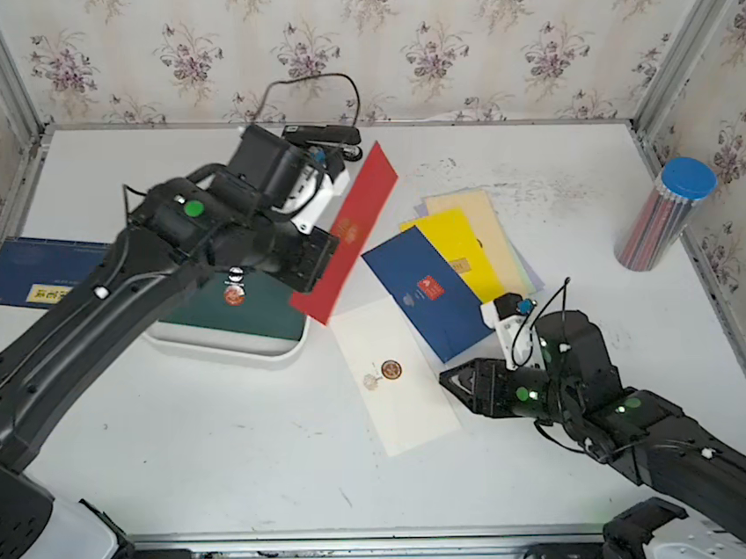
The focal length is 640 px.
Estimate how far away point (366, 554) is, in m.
0.785
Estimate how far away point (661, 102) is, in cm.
121.6
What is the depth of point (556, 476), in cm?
83.2
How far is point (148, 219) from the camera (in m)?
0.510
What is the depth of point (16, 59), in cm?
114.2
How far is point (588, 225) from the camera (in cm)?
110.0
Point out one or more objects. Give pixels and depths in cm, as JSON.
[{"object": "blue-lidded pencil tube", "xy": [651, 228], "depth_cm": 95.3}]
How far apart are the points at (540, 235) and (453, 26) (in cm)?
38.8
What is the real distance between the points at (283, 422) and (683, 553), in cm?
47.4
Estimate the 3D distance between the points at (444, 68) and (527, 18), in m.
0.168
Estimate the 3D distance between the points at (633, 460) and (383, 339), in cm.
40.1
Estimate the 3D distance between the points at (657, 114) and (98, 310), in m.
1.137
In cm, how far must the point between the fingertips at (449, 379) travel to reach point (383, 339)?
13.1
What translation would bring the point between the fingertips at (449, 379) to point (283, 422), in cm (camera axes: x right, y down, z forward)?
-22.1, 6.5, 2.2
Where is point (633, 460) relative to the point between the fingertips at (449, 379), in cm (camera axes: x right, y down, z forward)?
12.3, 0.3, -24.5
